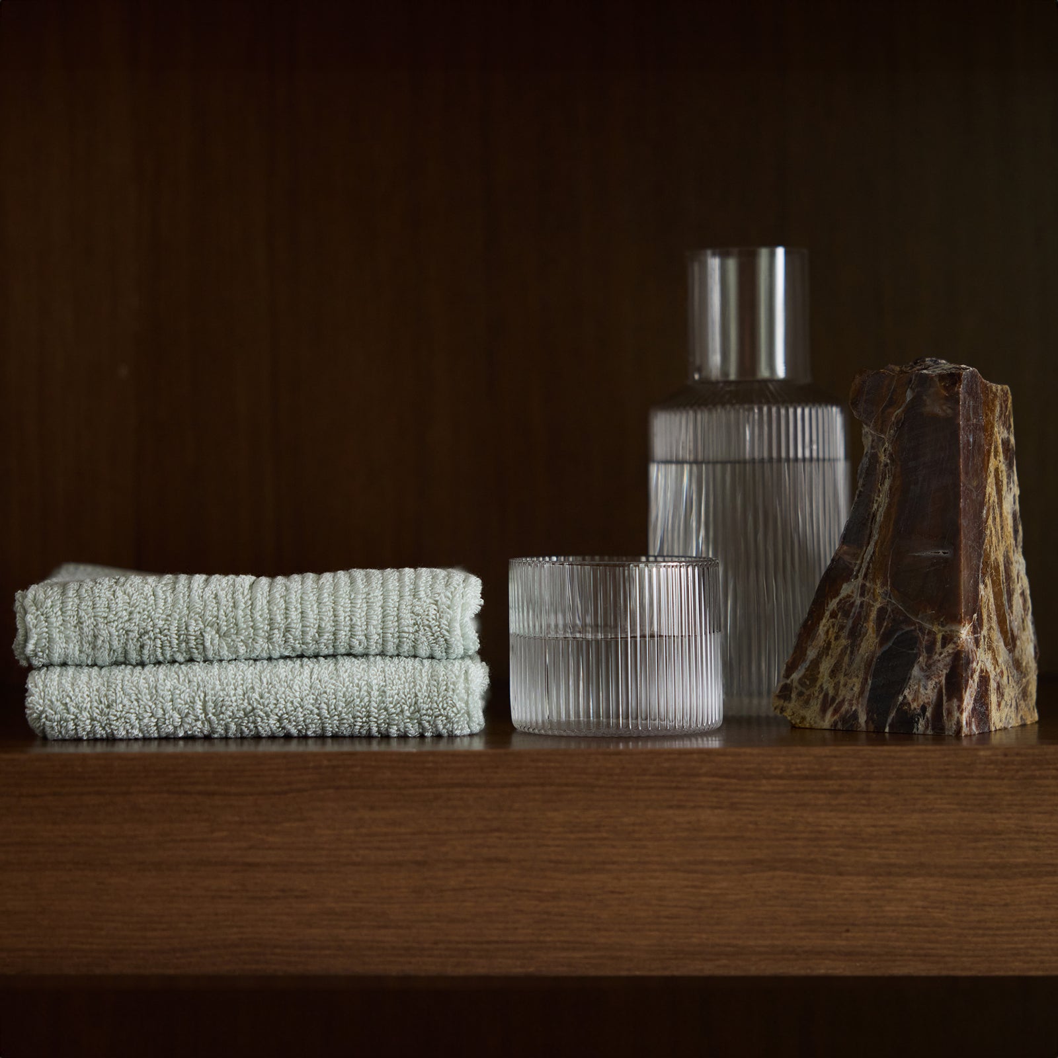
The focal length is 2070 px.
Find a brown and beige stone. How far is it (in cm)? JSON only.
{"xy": [923, 569], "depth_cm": 77.3}
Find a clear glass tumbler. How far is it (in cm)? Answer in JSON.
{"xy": [615, 645], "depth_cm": 78.0}
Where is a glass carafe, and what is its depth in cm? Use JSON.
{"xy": [751, 459], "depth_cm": 86.1}
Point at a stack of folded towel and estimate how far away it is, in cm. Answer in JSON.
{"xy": [250, 654], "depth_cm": 78.0}
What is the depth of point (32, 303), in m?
0.991
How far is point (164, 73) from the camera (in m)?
0.989
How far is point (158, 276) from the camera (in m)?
0.994
